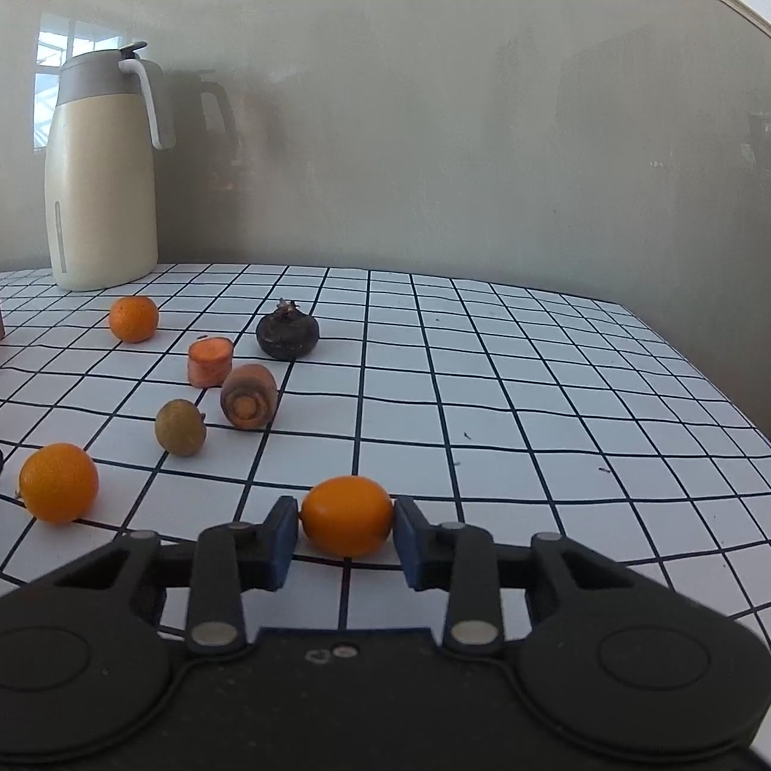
Operator: Would the dark round fruit at (289, 333) go between two walls 6 centimetres apart?
Robot: yes
Operator: Could you tell me how far apart the kiwi-like fruit at (179, 424) and the small orange at (134, 316) really are? Don't use digits.
Robot: fifteen centimetres
Operator: Which one is deeper in the image, the dark round fruit at (289, 333) or the orange fruit at (348, 512)?
Robot: the dark round fruit
Operator: What's the camera's distance to the kiwi-like fruit at (179, 424)? Don't use digits.
Robot: nineteen centimetres
